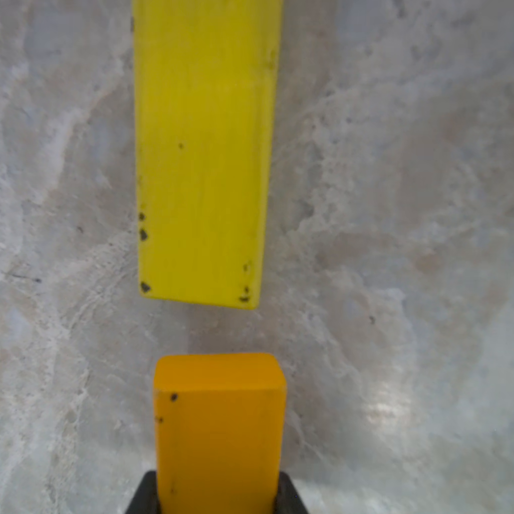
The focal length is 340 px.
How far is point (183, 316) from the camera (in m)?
0.096
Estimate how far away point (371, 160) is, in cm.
7.8
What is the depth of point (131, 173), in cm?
8.9
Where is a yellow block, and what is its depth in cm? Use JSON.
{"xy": [207, 44], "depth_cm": 6.6}
